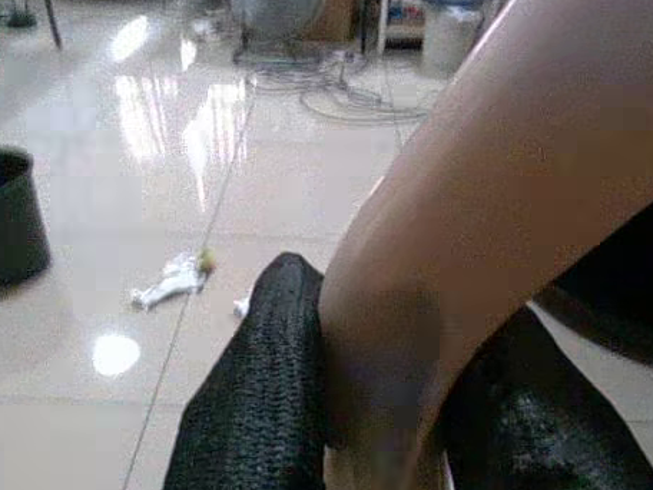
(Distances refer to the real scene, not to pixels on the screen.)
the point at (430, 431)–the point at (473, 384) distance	1.2 centimeters
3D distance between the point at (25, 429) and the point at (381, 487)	101.1 centimeters
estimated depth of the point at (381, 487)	8.2 centimeters
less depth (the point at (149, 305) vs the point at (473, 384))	The point at (473, 384)
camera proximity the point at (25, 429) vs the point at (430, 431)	The point at (430, 431)
